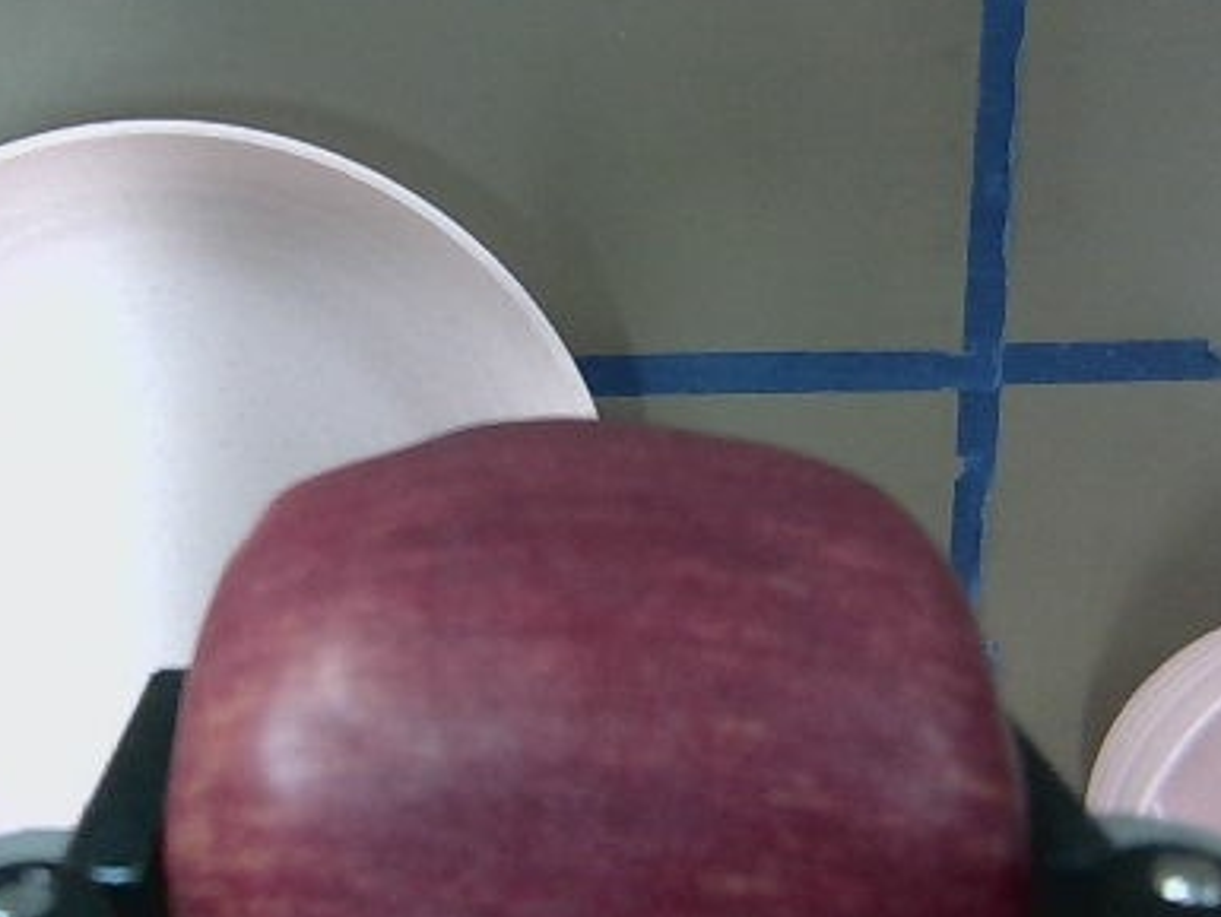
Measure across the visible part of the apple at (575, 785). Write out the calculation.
Actual span ≈ 7.1 cm
Endpoints: (169, 785), (1019, 785)
Apparent span = 1019 - 169 = 850 px
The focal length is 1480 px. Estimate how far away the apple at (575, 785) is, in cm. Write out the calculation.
Depth = focal length · actual span / apparent span = 1480 · 7.1 / 850 = 12.4 cm
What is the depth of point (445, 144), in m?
0.338
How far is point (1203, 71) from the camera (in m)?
0.349
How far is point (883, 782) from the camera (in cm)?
11.5
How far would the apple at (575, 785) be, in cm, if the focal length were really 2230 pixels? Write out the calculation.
Depth = focal length · actual span / apparent span = 2230 · 7.1 / 850 = 18.6 cm
